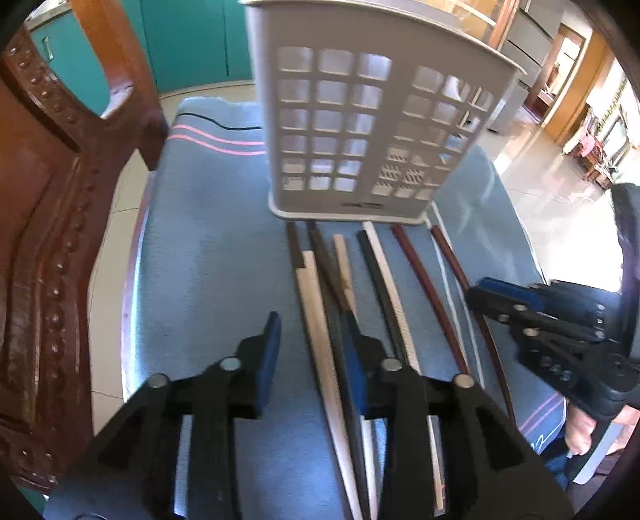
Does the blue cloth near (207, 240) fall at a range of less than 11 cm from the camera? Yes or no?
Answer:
no
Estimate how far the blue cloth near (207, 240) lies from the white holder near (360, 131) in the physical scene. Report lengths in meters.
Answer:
0.128 m
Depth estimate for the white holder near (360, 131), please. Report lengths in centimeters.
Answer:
12.7 cm
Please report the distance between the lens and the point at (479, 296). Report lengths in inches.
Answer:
5.8 in
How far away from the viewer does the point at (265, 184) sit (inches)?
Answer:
8.1 in
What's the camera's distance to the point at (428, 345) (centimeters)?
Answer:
15.6 cm
